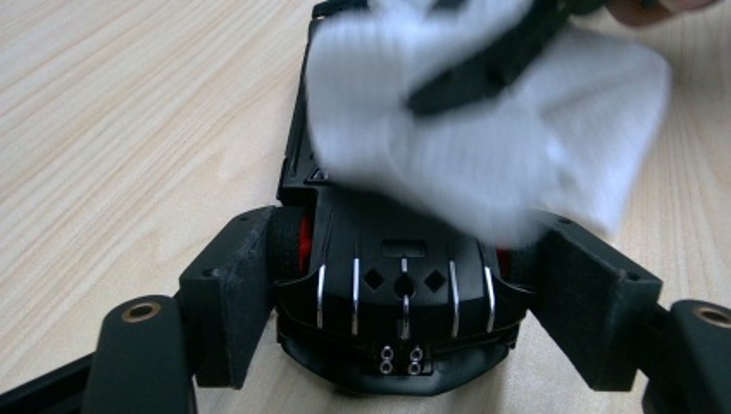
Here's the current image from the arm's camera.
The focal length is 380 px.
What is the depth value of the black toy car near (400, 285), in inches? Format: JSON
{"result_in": 3.0}
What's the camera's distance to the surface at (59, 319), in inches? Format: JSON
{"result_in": 4.5}
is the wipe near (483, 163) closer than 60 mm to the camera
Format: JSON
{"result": false}
